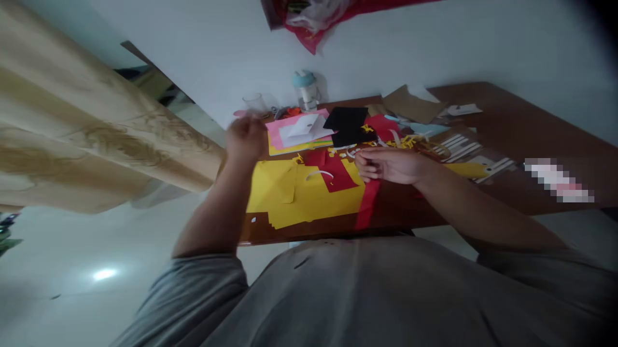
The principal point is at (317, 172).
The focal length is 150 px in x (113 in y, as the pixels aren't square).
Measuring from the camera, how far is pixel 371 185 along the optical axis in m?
0.320

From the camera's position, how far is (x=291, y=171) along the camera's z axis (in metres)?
0.516

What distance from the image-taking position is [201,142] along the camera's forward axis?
0.844 metres

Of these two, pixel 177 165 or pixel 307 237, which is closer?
pixel 307 237

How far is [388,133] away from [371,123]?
0.110 metres

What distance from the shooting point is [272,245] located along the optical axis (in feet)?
1.302

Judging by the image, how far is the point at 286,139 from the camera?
1.970 feet

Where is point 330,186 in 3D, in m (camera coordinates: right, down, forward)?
(0.041, 0.060, 0.473)

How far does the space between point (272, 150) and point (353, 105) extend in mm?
451

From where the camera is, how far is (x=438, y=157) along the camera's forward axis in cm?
46.6

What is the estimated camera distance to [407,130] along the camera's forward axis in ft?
1.818

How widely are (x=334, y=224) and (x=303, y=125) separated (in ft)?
1.605

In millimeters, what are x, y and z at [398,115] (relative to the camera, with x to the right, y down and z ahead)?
(334, -311, 620)

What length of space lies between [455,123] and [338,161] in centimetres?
47.7

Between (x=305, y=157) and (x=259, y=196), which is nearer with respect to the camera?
(x=259, y=196)

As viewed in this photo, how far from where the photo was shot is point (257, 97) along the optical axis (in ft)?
2.053

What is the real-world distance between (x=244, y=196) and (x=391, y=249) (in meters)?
0.293

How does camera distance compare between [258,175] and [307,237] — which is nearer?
[307,237]

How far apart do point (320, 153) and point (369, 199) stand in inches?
11.94

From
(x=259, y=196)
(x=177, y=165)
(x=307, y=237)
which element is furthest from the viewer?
(x=177, y=165)

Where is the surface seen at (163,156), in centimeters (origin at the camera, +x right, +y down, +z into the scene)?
(-90.4, -12.2, 88.8)

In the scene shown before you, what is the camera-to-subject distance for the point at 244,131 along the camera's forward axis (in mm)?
277

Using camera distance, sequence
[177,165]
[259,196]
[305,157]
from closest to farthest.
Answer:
1. [259,196]
2. [305,157]
3. [177,165]
